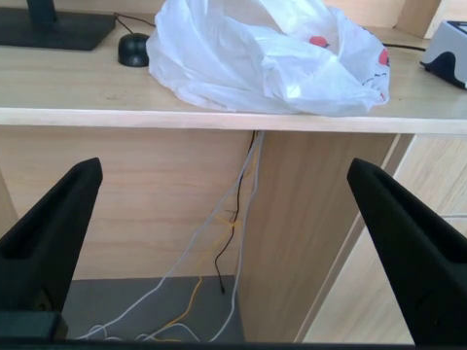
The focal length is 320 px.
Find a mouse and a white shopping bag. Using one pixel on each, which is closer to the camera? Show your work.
Mouse: pixel (131, 47), depth ≈ 42.0 cm
White shopping bag: pixel (266, 56), depth ≈ 28.5 cm
Depths: 28.5 < 42.0
Answer: white shopping bag
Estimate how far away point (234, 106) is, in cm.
32.9
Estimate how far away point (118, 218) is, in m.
0.97
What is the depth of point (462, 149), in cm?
40.2
